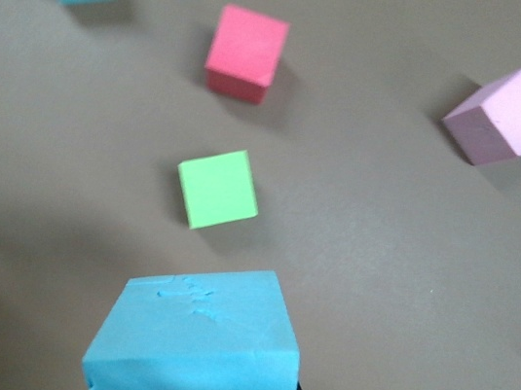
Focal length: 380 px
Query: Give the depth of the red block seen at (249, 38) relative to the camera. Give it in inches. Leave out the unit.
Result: 13.3
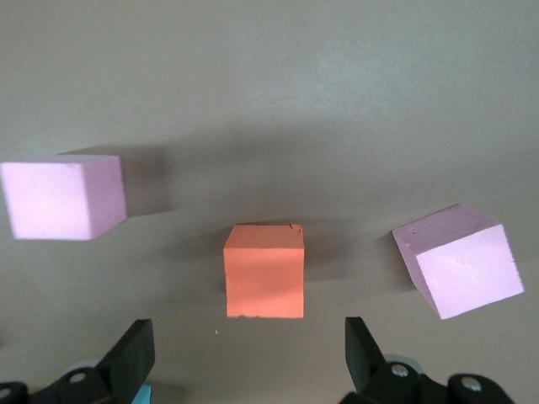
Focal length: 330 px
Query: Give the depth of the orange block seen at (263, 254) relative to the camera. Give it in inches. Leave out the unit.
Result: 9.7
